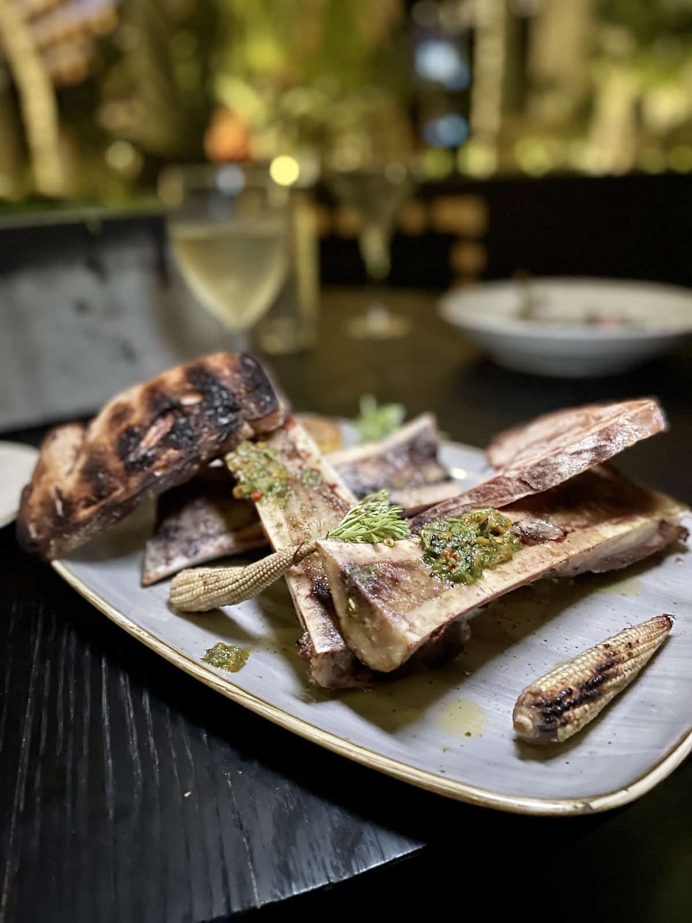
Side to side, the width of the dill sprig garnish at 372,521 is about 2 centimetres.
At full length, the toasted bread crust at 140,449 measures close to 13 centimetres.
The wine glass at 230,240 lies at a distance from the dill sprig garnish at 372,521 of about 35 centimetres.
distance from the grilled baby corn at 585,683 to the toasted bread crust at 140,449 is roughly 22 centimetres
